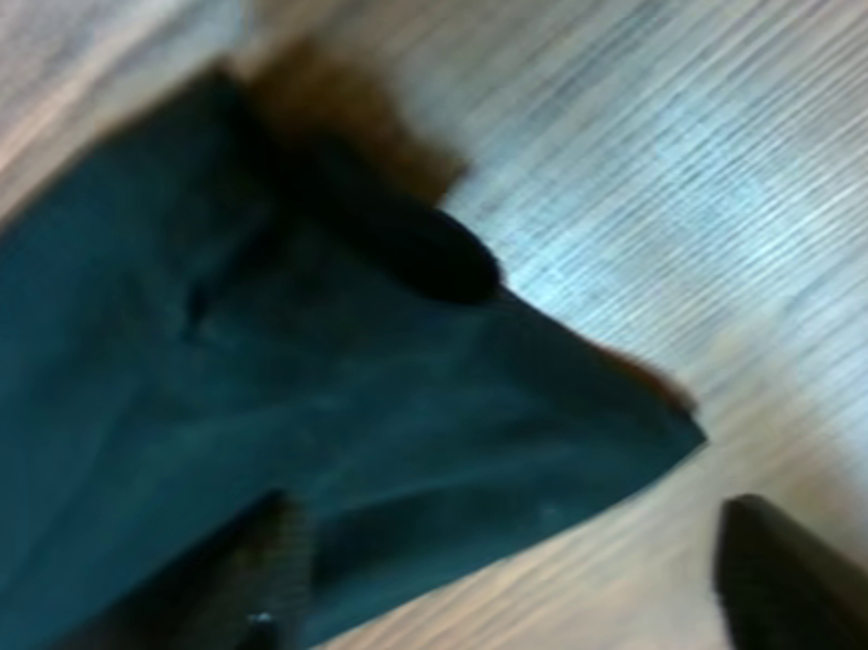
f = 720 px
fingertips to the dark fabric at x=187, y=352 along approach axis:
74 millimeters
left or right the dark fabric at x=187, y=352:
Left
